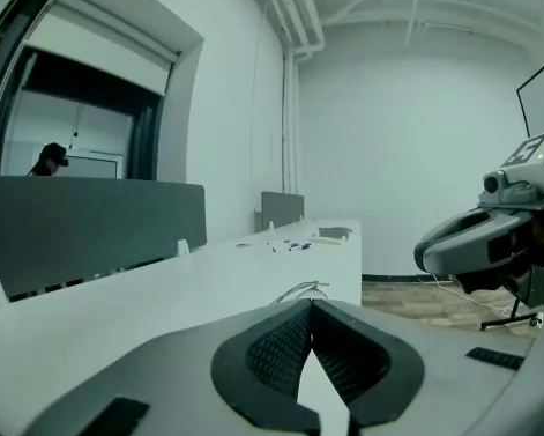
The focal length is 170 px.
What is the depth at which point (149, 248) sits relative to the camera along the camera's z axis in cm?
50.9

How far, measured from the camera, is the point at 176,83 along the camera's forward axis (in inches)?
29.36

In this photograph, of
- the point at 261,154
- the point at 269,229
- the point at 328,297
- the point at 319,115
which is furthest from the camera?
the point at 319,115

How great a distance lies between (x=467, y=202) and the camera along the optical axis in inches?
44.84

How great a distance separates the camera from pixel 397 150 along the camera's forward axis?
143.9 centimetres

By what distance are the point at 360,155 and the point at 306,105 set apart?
886 mm

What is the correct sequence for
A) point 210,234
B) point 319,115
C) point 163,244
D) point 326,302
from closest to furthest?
1. point 326,302
2. point 163,244
3. point 210,234
4. point 319,115

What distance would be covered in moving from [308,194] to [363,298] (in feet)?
4.08

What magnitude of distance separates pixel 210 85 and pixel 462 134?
2.39 m

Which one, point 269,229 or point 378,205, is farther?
point 378,205

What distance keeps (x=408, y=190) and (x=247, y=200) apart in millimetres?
1574

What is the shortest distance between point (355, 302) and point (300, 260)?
0.860 ft

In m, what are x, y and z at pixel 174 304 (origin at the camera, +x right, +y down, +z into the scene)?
(-0.187, 0.160, 0.302)

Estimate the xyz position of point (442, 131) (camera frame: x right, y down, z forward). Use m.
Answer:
(1.776, -0.959, 1.188)

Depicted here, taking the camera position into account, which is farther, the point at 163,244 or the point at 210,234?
the point at 210,234

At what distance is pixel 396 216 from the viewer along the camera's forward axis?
1.50 metres

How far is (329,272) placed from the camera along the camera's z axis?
0.42m

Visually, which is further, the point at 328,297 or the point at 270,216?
the point at 270,216

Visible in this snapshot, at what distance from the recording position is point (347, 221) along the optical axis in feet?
4.99

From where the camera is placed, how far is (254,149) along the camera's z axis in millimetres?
1225

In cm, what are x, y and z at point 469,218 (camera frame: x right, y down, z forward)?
(19.5, 0.1, 10.6)

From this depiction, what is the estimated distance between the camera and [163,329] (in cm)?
23.0

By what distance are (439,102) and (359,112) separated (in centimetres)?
97.5
